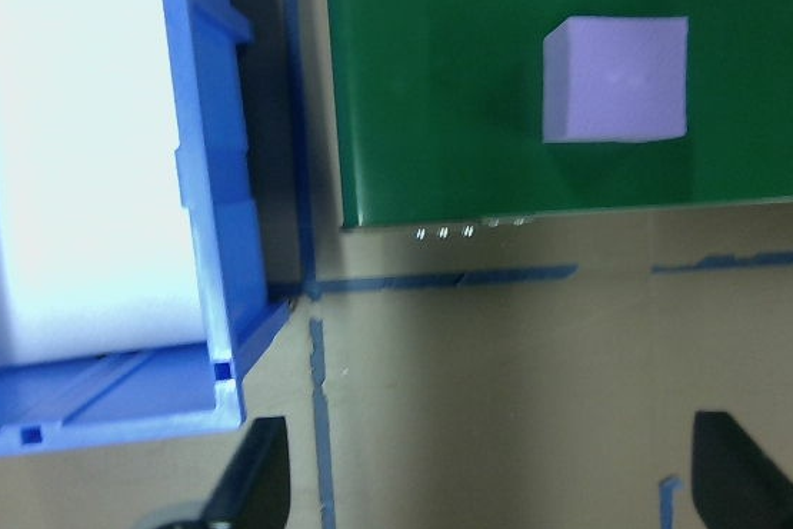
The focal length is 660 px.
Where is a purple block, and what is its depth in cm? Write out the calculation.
Position in the image: (616, 70)
Edge pixels: (545, 80), (685, 80)
Size in the image = 685 - 545 = 140 px
Actual size ~ 7.4 cm
Distance = focal length * actual size / size in the image = 660 * 7.4 / 140 = 34.9 cm
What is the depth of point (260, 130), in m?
0.448
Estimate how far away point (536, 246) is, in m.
0.456
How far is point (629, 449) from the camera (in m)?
0.464
